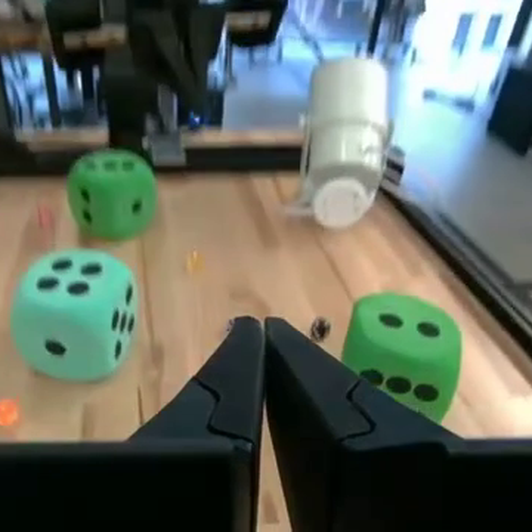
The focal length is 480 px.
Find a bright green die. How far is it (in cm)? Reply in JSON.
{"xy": [404, 337], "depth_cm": 34.4}
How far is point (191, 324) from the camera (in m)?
0.46
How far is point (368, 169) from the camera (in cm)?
58.3
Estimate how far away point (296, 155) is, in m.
0.76
